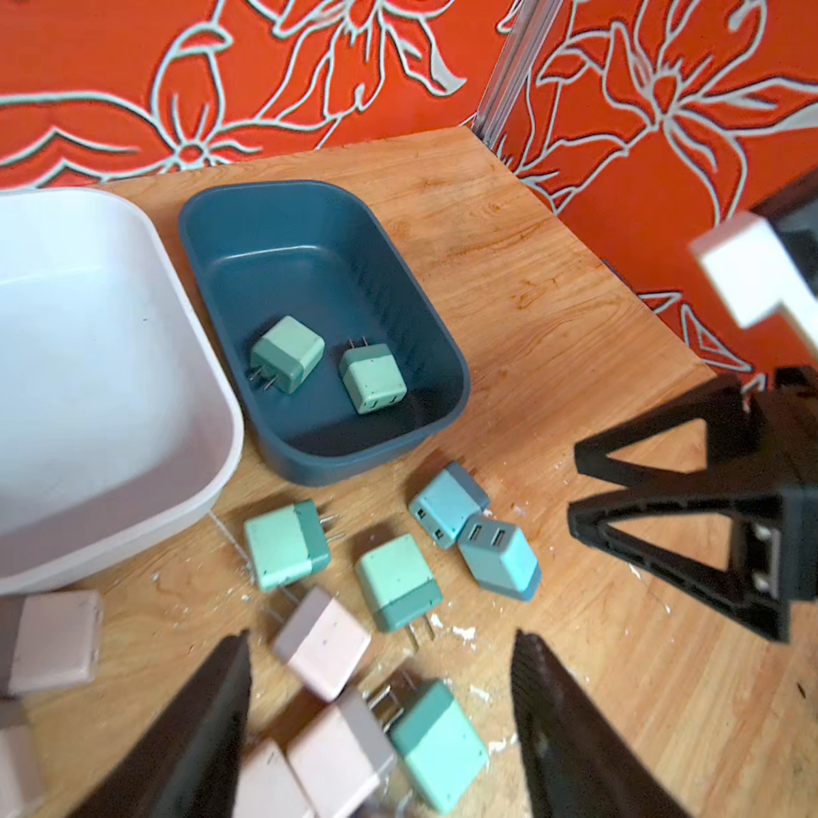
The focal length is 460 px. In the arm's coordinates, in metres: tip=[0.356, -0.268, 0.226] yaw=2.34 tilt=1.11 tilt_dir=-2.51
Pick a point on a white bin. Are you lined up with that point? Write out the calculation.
White bin: at (52, 413)
Where the gripper would land, going straight down: (276, 714)
Offset right in the image: about -0.167 m
Offset up in the image: about 0.156 m
Image right, in the arm's axes = (cos(yaw), sin(yaw)) = (cos(2.34), sin(2.34)) = (-0.696, 0.718)
Image up, in the arm's axes = (-sin(yaw), cos(yaw)) = (-0.718, -0.696)
Move = offset right * image right + offset up * image up = -0.167 * (-0.696, 0.718) + 0.156 * (-0.718, -0.696) = (0.004, -0.228) m
Goal = tip + move = (0.356, -0.268) + (0.004, -0.228) = (0.360, -0.496) m
Length of the move = sqrt(0.004^2 + (-0.228)^2) = 0.228 m
Lined up (within 0.02 m)? 0.228 >= 0.02, so no
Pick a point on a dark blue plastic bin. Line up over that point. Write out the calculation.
Dark blue plastic bin: at (288, 248)
Where the gripper would land, going straight down: (276, 714)
Offset right in the image: about -0.032 m, ignoring height (the point only appears right of the landing spot because of the viewpoint)
Offset up in the image: about 0.350 m
Image right, in the arm's axes = (cos(yaw), sin(yaw)) = (cos(2.34), sin(2.34)) = (-0.696, 0.718)
Image up, in the arm's axes = (-sin(yaw), cos(yaw)) = (-0.718, -0.696)
Move = offset right * image right + offset up * image up = -0.032 * (-0.696, 0.718) + 0.350 * (-0.718, -0.696) = (-0.229, -0.267) m
Goal = tip + move = (0.356, -0.268) + (-0.229, -0.267) = (0.127, -0.535) m
Length of the move = sqrt((-0.229)^2 + (-0.267)^2) = 0.352 m
Lined up before moving (within 0.02 m)? 0.352 >= 0.02, so no
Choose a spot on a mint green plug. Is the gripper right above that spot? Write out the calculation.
Mint green plug: at (283, 353)
Where the gripper would land, going straight down: (276, 714)
Offset right in the image: about -0.023 m
Offset up in the image: about 0.214 m
Image right, in the arm's axes = (cos(yaw), sin(yaw)) = (cos(2.34), sin(2.34)) = (-0.696, 0.718)
Image up, in the arm's axes = (-sin(yaw), cos(yaw)) = (-0.718, -0.696)
Move = offset right * image right + offset up * image up = -0.023 * (-0.696, 0.718) + 0.214 * (-0.718, -0.696) = (-0.138, -0.165) m
Goal = tip + move = (0.356, -0.268) + (-0.138, -0.165) = (0.218, -0.433) m
Length of the move = sqrt((-0.138)^2 + (-0.165)^2) = 0.215 m
Lined up (within 0.02 m)? 0.215 >= 0.02, so no
